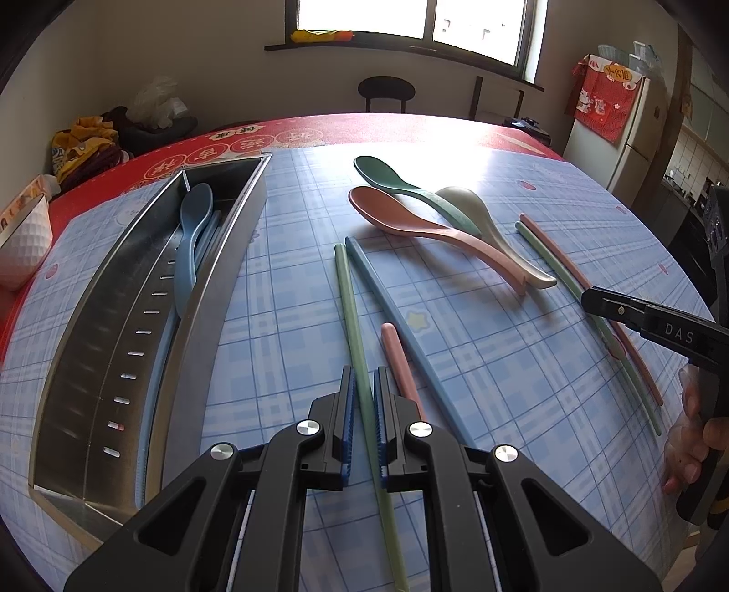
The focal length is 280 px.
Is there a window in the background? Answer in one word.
Yes

What distance separates the pink spoon located at (410, 223) from the camera, in inches? Answer in a sentence.
The pink spoon located at (410, 223) is at a depth of 7.9 in.

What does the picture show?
A black gripper is over a table with a blue checked cloth, where spoons and chopsticks lie next to a long metal tray, with a second gripper held by a hand on the right.

Determine whether the thin green chopstick located at (348, 309) is positioned at a distance of less than 4 in from the camera. Write 1 for yes and 0 for no.
0

More than 6 in between the camera and the dark green spoon located at (396, 180)? Write 1 for yes and 0 for no.
1

does the point at (225, 441) sit further than 3.1 in away from the lens
Write 1 for yes and 0 for no.
1

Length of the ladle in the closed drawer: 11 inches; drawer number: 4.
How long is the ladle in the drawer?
The ladle in the drawer is 11 inches long.

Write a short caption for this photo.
Colourful spoons and chopsticks lie on a checked tablecloth beside a metal tray.

